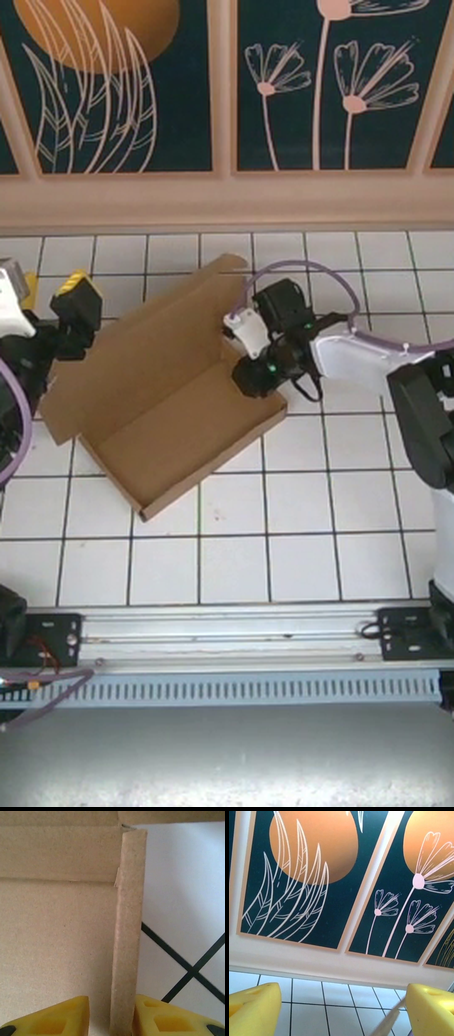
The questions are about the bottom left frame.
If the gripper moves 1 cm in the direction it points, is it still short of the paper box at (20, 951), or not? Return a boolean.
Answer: true
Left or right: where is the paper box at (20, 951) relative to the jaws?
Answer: left
